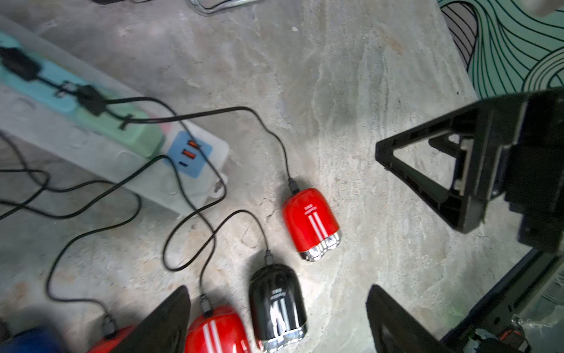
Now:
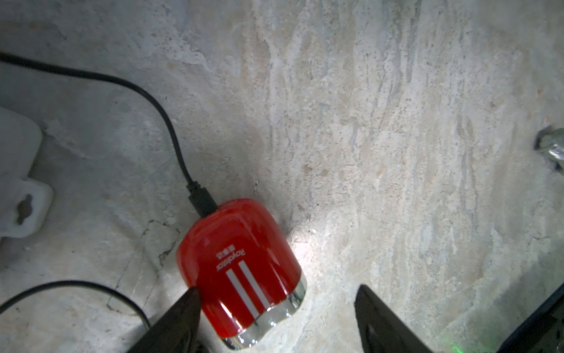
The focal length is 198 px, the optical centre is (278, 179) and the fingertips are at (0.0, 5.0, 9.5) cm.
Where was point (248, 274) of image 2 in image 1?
[318, 218]
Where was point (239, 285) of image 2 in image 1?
[314, 223]
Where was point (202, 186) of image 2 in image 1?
[294, 180]
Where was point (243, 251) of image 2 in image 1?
[316, 207]
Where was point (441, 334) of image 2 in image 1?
[424, 294]
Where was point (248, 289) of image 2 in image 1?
[317, 226]
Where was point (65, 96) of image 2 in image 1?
[236, 139]
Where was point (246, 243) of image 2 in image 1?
[317, 203]
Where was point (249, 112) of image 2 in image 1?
[309, 150]
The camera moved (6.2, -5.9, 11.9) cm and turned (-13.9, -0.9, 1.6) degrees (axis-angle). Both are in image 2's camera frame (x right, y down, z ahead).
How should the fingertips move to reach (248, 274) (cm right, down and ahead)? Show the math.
Match in image 1: (318, 218)
Lens distortion: small
With the camera's turn undone = (318, 218) rotated by (13.9, 0.9, -1.6) degrees = (321, 168)
Shift in y = 168 - 274 = -106 px
Pixels from centre = 168 - 179 = -11 px
Depth = (focal length * move down - pixels from centre * move ahead) / shift = (198 * (-5.9) - (-11) * 11.9) / (-106) = (-1168.2 - (-130.9)) / (-106) = -1037.3 / (-106) = 9.8 cm
Right of the camera: about -1.5 cm
Down from the camera: about 4.4 cm
Offset = (right, down, depth) - fingertips = (-1.5, 4.4, 9.8) - (0.0, 5.0, 9.5) = (-1.5, -0.6, 0.3) cm
Between the fingers? maybe
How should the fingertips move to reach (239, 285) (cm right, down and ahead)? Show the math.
Match in image 1: (314, 223)
Lens distortion: small
With the camera's turn undone = (314, 223) rotated by (13.9, 0.9, -1.6) degrees = (317, 173)
Shift in y = 173 - 285 = -112 px
Pixels from centre = 173 - 179 = -6 px
Depth = (focal length * move down - pixels from centre * move ahead) / shift = (198 * (-5.9) - (-6) * 11.9) / (-112) = (-1168.2 - (-71.4)) / (-112) = -1096.8 / (-112) = 9.8 cm
Right of the camera: about -1.9 cm
Down from the camera: about 4.9 cm
Offset = (right, down, depth) - fingertips = (-1.9, 4.9, 9.8) - (0.0, 5.0, 9.5) = (-1.9, -0.1, 0.3) cm
Between the fingers? yes
